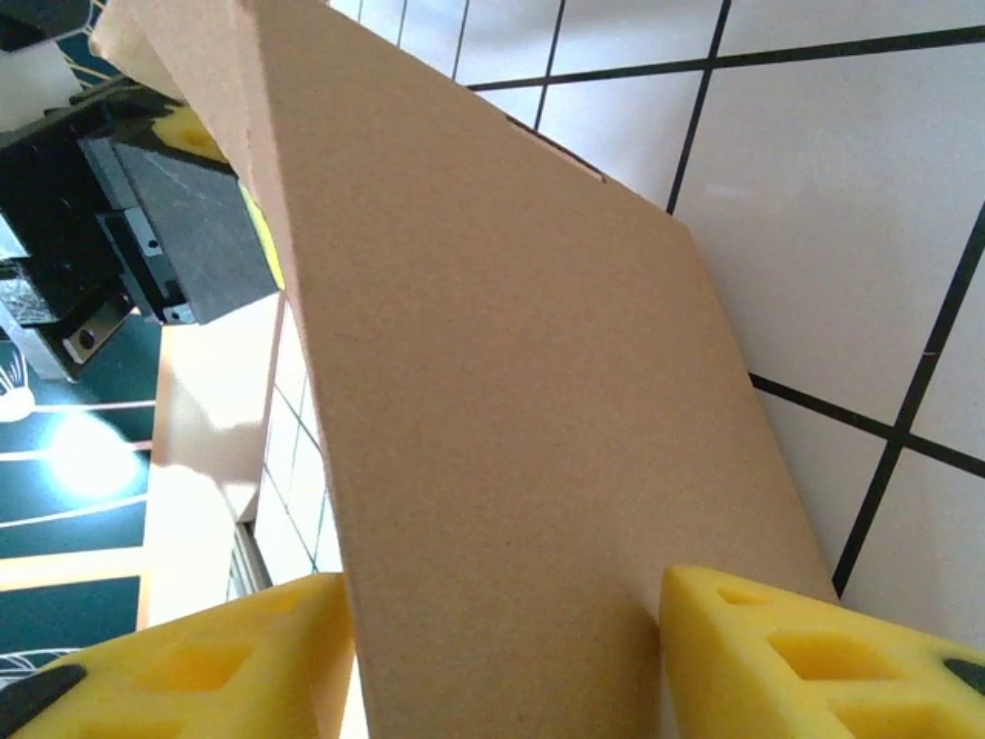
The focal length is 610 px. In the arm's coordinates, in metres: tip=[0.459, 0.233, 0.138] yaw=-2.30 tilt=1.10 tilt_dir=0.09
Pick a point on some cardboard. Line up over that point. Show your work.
Cardboard: at (545, 430)
Going straight down, the gripper lands at: (774, 562)
Offset right in the picture: about 0.006 m, ignoring height (the point only appears left of the landing spot because of the viewpoint)
Offset up in the picture: about 0.026 m
Picture right, in the arm's axes = (cos(yaw), sin(yaw)) = (cos(-2.30), sin(-2.30)) = (-0.666, -0.746)
Picture up, in the arm's axes = (-sin(yaw), cos(yaw)) = (0.746, -0.666)
Move = offset right * picture right + offset up * picture up = 0.006 * (-0.666, -0.746) + 0.026 * (0.746, -0.666) = (0.015, -0.022) m
Target = tip + move = (0.459, 0.233) + (0.015, -0.022) = (0.474, 0.211) m
Length of the move = sqrt(0.015^2 + (-0.022)^2) = 0.027 m
Already lined up (within 0.02 m)? 0.027 >= 0.02, so no
